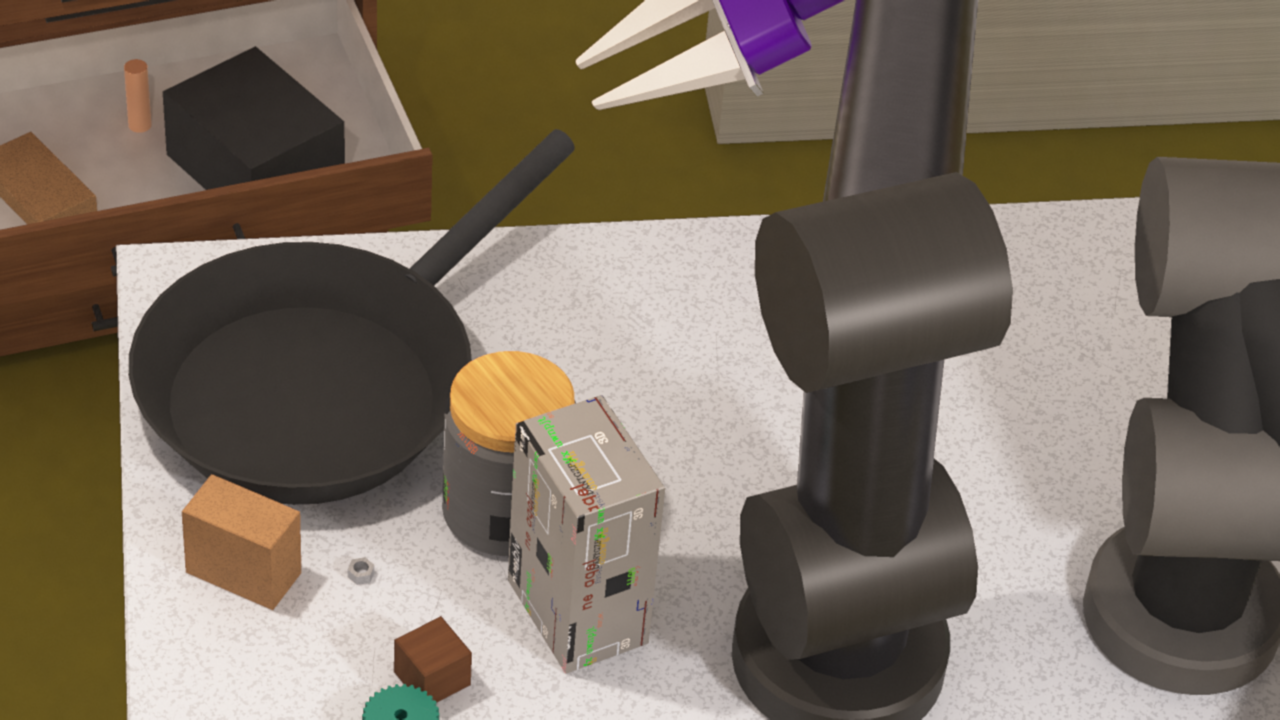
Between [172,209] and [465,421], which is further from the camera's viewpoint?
[172,209]

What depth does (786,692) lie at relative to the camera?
1.921 meters

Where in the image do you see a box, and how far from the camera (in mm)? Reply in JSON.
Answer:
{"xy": [242, 542], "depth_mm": 1948}

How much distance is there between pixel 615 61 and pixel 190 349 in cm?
165.5

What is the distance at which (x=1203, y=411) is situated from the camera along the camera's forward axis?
189.4 centimetres

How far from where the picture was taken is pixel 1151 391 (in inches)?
85.90

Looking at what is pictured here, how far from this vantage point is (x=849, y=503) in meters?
1.826

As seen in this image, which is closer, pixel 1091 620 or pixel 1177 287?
pixel 1177 287

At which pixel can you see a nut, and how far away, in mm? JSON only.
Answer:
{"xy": [361, 576], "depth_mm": 2000}

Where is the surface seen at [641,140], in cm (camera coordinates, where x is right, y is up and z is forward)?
(0.2, 26.8, 362.7)

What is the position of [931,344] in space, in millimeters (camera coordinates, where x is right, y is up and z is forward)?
(170, 9, 1737)

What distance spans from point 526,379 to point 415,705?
9.11 inches

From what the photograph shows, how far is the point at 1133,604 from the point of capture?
1.992 meters

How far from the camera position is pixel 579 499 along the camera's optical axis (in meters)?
1.861

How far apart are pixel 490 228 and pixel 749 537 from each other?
1.276ft

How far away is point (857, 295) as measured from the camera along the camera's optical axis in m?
1.705

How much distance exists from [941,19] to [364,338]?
49.2 centimetres

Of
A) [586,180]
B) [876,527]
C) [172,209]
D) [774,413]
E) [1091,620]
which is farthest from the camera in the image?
[586,180]

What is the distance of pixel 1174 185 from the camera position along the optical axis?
1.880 meters
